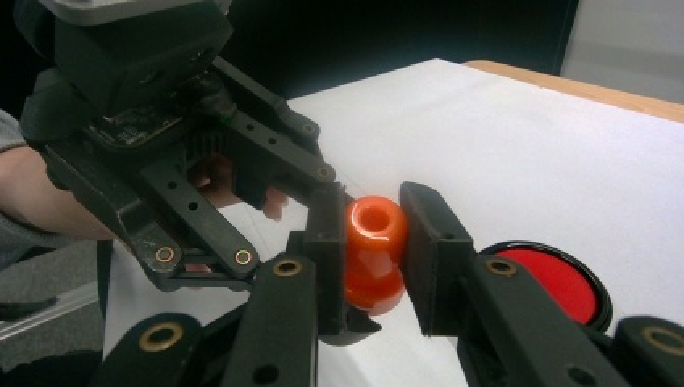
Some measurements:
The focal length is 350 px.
Query: What is the distance between the camera and the surface at column 558, row 95 in centimetres? Round it.
Result: approx. 41 centimetres
Query: what is distance of the surface at column 275, row 165 to the camera
Measure in centimetres. Round it.
Result: approx. 14 centimetres
Query: Roughly how much farther back than the surface at column 86, row 137 is the surface at column 328, row 160 in centimetres? Round it.
Result: approx. 24 centimetres
